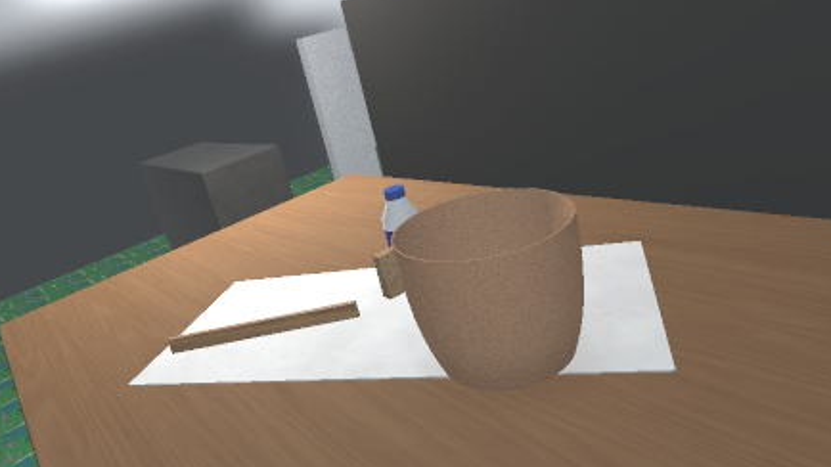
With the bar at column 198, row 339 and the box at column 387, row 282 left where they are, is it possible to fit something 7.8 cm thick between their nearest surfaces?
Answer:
no
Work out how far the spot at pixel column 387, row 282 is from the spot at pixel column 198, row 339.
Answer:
about 27.8 cm
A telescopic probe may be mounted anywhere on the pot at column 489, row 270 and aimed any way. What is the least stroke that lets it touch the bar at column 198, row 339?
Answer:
about 14.0 cm
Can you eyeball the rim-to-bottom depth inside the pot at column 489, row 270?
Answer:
about 14.8 cm
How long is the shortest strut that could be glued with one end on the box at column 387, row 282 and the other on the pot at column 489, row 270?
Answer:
about 12.7 cm
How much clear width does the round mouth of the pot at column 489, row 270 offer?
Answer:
about 18.2 cm
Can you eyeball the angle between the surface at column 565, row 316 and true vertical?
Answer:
about 8°
